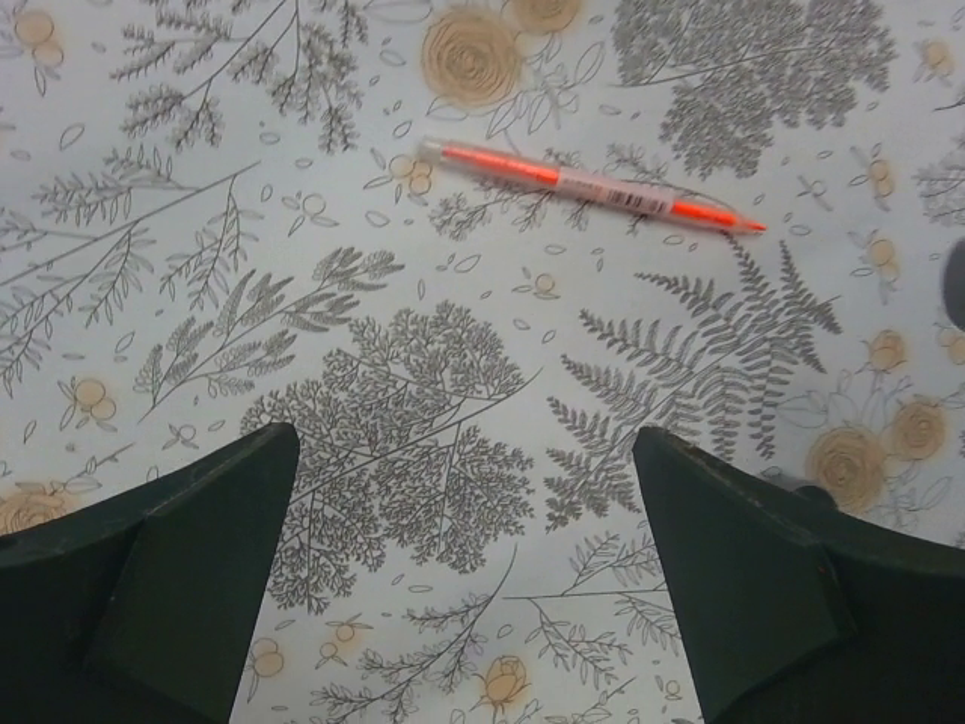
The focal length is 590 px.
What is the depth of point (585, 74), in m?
0.240
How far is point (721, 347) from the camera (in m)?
0.251
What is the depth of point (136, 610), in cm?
8.0
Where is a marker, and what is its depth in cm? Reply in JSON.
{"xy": [644, 199], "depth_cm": 23.4}
